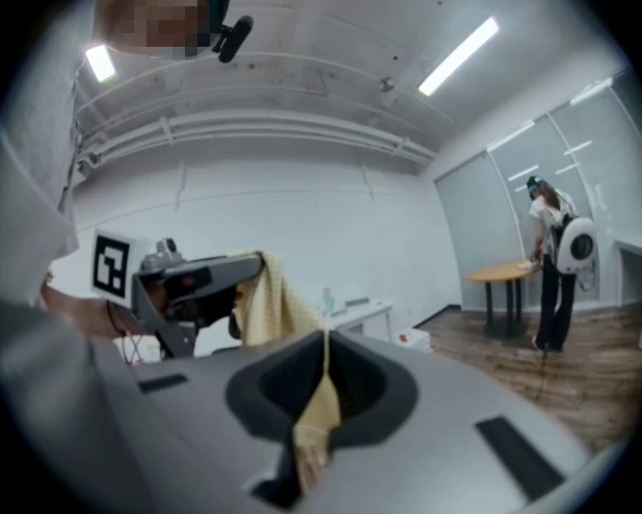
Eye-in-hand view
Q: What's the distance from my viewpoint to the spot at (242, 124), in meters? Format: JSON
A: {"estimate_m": 1.255}
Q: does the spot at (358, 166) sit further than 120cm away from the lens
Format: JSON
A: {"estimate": true}
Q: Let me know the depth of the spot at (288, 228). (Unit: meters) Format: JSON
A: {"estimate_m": 1.705}
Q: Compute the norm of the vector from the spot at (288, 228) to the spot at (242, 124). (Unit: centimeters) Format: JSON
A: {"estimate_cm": 125.4}
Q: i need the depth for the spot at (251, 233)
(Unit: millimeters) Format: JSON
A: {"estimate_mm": 1582}
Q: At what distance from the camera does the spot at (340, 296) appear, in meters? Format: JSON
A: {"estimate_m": 1.764}
